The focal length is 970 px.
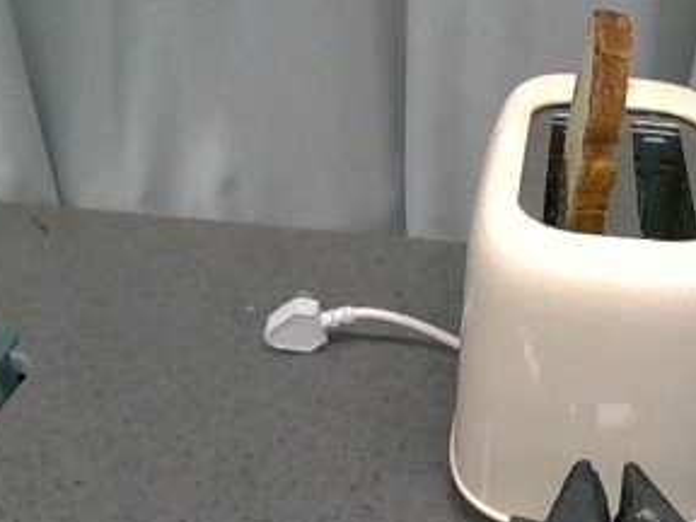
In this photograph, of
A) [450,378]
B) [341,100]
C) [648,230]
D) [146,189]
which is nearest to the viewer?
[648,230]

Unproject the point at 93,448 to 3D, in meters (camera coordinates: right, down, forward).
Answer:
(-0.135, 0.102, 0.541)

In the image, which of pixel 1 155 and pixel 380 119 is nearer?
pixel 380 119

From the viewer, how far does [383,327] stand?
0.627 m

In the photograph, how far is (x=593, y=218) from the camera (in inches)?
15.56

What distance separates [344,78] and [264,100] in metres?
0.061

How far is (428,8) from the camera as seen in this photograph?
2.119 feet

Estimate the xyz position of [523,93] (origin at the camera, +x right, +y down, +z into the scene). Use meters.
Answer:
(0.095, -0.091, 0.520)

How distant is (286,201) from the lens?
75.2 cm

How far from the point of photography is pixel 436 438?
529 mm

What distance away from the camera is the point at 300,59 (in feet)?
2.252

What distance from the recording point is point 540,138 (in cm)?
47.8

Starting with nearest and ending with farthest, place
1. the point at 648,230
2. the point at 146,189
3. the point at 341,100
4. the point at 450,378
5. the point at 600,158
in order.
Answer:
the point at 600,158, the point at 648,230, the point at 450,378, the point at 341,100, the point at 146,189

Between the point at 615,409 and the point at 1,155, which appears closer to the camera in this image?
the point at 615,409

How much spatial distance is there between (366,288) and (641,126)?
24.2cm

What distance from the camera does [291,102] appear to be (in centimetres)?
70.7

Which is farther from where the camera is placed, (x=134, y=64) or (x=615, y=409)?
(x=134, y=64)

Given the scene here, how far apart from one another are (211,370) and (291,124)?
0.206m

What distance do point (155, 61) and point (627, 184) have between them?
0.408m

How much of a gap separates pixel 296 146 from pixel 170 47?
0.363 feet

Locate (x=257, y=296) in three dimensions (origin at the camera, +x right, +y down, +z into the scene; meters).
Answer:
(-0.059, 0.024, 0.668)

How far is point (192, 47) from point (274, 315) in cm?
22.2

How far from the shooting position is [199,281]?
69.0 cm
